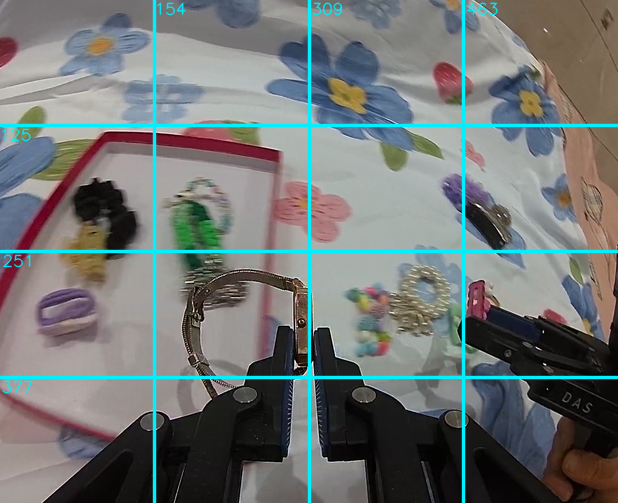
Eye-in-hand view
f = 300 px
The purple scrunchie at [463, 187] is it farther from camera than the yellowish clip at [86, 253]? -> Yes
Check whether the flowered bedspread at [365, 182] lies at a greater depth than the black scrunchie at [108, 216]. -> Yes
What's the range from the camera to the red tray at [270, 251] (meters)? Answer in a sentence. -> The camera is 0.252m from the red tray at [270, 251].
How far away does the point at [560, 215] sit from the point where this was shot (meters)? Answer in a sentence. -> That's 0.532m.
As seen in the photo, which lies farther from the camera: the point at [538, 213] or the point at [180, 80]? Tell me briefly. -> the point at [538, 213]
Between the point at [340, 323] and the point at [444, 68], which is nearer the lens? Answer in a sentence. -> That would be the point at [340, 323].
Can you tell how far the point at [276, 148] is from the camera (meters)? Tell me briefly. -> Close to 0.342m.
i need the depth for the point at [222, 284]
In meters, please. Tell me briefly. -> Looks like 0.141m.
